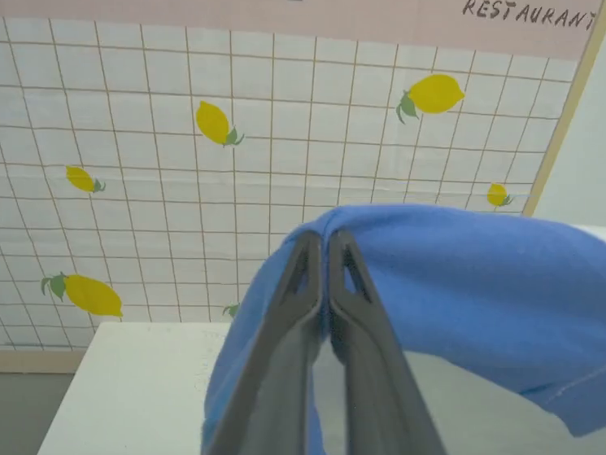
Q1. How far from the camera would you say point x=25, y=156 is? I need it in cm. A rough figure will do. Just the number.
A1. 50

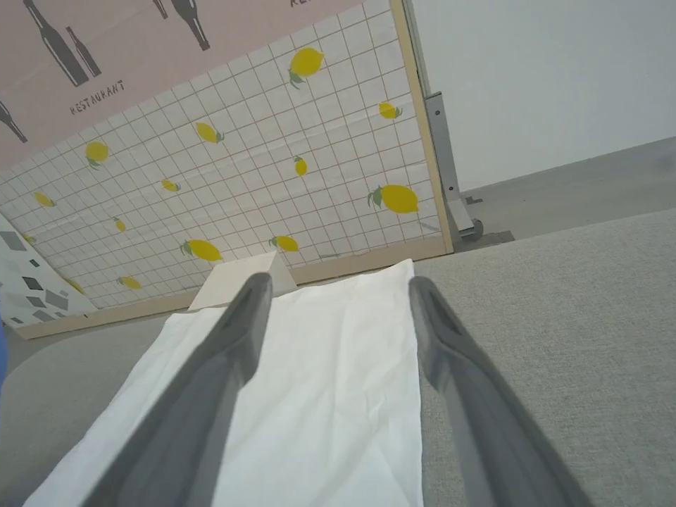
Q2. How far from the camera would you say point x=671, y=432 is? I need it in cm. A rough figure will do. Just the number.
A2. 19

